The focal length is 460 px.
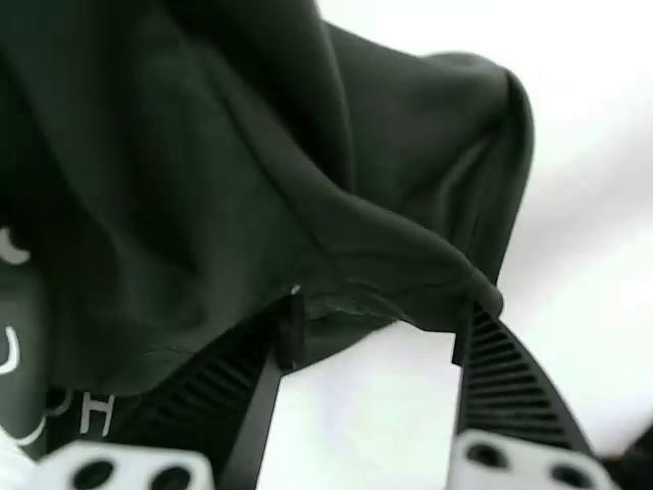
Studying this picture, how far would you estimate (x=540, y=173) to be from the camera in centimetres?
14.9

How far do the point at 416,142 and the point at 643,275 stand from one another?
0.320 feet

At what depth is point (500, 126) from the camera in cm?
13.5

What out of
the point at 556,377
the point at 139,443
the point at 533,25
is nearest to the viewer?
the point at 139,443

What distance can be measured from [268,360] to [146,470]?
0.039m

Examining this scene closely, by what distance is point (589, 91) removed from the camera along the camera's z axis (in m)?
0.138

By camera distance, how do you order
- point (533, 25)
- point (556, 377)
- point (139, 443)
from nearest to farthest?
point (139, 443), point (533, 25), point (556, 377)

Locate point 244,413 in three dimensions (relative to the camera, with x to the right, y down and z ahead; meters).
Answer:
(-0.014, 0.033, 0.088)

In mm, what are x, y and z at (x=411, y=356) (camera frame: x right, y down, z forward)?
(37, 46, 182)

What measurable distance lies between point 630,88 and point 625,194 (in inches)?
1.34

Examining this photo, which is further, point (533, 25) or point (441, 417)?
point (441, 417)

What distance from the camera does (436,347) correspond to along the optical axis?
0.588ft

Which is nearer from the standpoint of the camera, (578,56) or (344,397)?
(578,56)

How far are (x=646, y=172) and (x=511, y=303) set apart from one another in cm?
6.0

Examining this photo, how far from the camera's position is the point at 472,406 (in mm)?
87

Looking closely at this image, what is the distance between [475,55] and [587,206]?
0.063m

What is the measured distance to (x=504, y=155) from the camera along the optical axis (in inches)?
5.36

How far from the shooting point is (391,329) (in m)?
0.177

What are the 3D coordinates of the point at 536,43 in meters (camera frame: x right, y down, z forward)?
(0.063, -0.056, 0.133)

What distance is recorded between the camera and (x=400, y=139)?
13.8 centimetres

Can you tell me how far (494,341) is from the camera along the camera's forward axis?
10.7cm

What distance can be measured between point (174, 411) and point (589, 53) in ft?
0.470
